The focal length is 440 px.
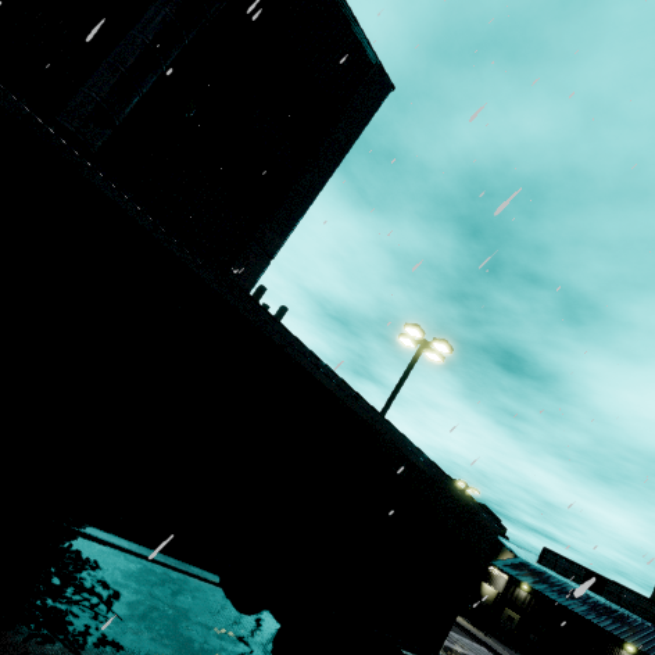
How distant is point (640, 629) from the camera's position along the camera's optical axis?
37.5m

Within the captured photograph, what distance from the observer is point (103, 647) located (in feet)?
14.0

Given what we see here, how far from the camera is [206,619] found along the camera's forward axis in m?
6.45

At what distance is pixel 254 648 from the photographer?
6554mm

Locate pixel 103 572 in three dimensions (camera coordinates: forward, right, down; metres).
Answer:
(5.82, -3.24, 3.52)

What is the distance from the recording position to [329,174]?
14848mm

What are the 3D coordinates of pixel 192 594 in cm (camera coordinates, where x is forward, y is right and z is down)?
(702, -233, 457)

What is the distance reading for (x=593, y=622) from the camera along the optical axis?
36150 mm

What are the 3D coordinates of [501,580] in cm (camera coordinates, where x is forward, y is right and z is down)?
(4594, 1812, 2667)

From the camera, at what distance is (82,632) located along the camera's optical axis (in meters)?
4.30

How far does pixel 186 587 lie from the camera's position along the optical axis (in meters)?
7.15

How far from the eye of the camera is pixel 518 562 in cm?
4563
